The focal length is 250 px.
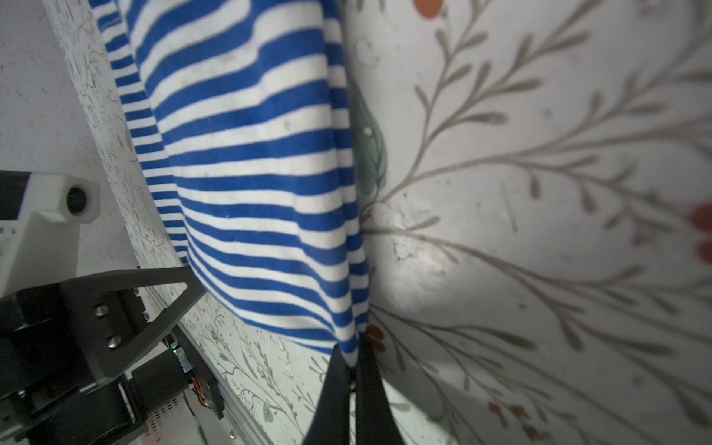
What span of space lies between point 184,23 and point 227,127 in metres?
0.027

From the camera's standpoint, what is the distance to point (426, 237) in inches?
2.58

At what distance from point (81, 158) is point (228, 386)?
513 millimetres

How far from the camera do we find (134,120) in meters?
0.146

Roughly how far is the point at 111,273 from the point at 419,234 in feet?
0.677

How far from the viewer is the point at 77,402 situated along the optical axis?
274 mm

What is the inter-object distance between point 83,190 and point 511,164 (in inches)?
10.86

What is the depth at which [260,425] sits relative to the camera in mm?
239

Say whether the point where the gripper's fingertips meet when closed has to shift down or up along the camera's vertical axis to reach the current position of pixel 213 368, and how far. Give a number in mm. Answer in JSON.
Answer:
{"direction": "down", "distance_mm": 126}

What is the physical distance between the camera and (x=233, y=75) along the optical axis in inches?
2.67

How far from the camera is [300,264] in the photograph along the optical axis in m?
0.088

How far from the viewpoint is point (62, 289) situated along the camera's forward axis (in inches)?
5.89

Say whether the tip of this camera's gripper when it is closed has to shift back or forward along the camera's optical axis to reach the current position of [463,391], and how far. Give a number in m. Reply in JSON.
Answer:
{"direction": "back", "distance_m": 0.022}

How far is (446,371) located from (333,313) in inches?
1.46

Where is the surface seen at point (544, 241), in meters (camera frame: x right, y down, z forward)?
(0.038, 0.005, 0.049)

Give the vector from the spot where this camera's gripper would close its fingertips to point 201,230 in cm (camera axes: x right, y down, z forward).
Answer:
(-6.8, -4.4, 1.8)

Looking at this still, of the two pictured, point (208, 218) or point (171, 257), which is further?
point (171, 257)

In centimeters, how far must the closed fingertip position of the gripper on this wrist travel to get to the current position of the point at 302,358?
5.5

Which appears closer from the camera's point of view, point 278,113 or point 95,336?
point 278,113

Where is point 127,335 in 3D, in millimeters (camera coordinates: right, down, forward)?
(-152, 74, 166)

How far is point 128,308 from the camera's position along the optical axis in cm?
17.8

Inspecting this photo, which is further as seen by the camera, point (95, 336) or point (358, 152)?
point (95, 336)

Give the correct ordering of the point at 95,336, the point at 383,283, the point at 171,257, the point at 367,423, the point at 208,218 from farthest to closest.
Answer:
1. the point at 171,257
2. the point at 95,336
3. the point at 208,218
4. the point at 383,283
5. the point at 367,423

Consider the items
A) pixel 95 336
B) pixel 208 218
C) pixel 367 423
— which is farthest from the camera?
pixel 95 336

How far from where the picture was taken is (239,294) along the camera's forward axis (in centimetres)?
11.4

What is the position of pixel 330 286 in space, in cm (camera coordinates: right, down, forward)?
(-0.7, 1.9, 7.4)

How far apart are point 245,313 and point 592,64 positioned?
0.443 ft
